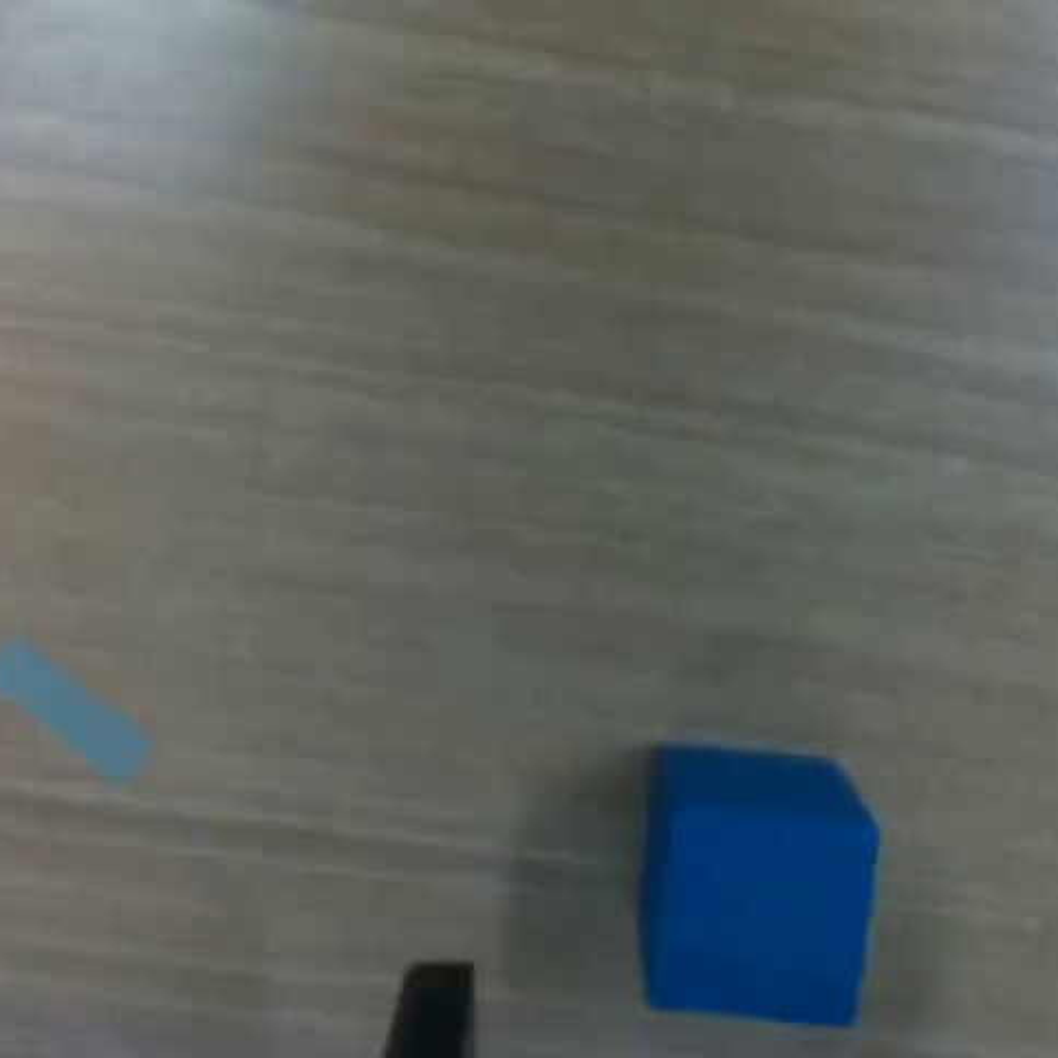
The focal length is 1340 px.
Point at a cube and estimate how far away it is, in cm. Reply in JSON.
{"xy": [763, 838], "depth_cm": 15.8}
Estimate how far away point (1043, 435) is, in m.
0.180
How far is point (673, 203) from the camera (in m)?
0.174
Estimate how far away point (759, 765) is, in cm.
17.8
